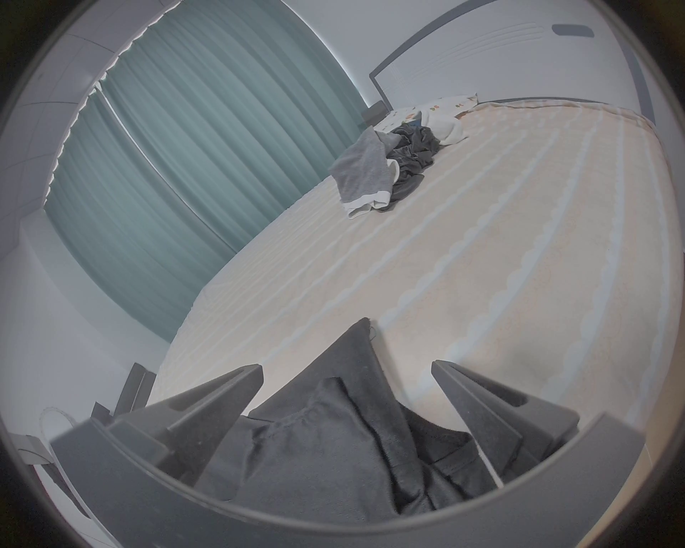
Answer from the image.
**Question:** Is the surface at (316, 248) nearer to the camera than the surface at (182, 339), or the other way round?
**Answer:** surface at (316, 248)

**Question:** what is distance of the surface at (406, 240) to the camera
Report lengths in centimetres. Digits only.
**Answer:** 25.9

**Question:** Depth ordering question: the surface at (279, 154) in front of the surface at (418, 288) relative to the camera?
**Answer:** No.

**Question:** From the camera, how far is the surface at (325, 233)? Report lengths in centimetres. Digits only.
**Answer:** 45.4

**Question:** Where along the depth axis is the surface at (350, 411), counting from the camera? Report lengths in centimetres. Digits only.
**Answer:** 12.3

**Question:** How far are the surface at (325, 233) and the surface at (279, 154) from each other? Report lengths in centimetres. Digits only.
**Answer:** 123.6

